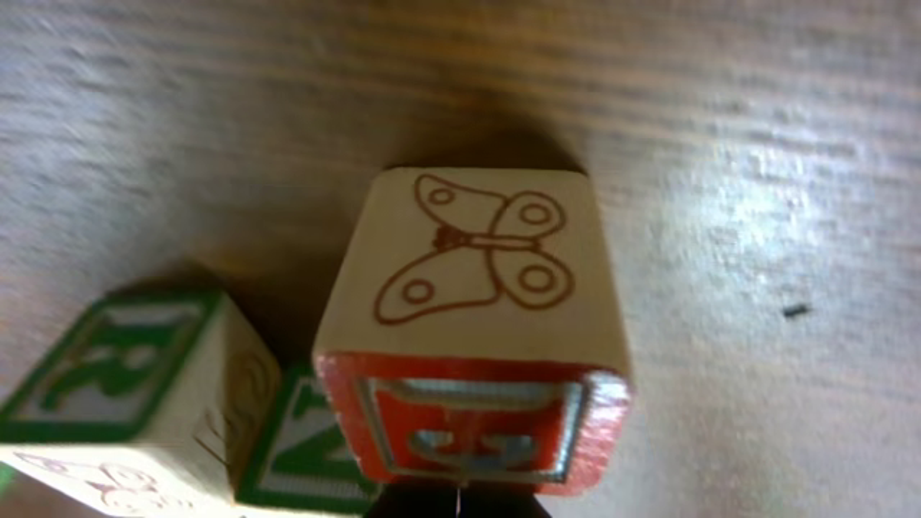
How wide should I open the fingers to get around the butterfly block at (471, 361)? Report lengths in cm.
Answer:
Somewhere near 3.0 cm.
